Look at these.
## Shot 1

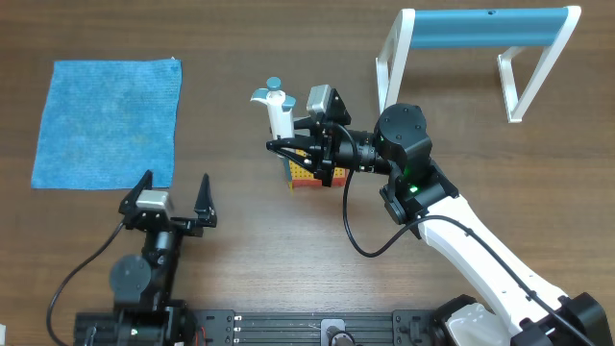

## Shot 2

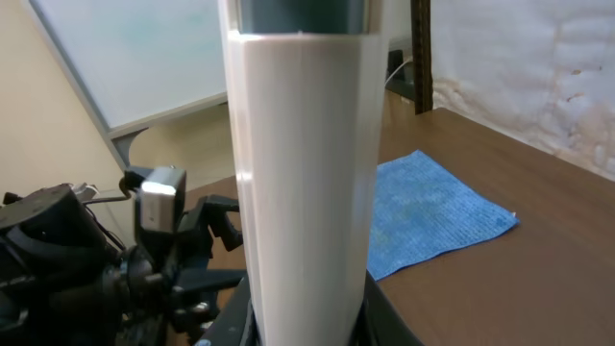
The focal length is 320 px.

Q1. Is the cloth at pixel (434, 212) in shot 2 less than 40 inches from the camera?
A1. Yes.

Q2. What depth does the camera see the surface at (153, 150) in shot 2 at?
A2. 53.0 inches.

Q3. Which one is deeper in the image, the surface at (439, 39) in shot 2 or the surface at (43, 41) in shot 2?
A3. The surface at (43, 41) in shot 2.

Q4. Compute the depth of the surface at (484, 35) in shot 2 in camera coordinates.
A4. 26.4 inches.

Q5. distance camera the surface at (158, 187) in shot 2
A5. 9.6 inches.

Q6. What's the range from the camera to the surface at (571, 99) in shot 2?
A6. 20.7 inches.

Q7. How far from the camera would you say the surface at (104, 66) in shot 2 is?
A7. 45.0 inches.

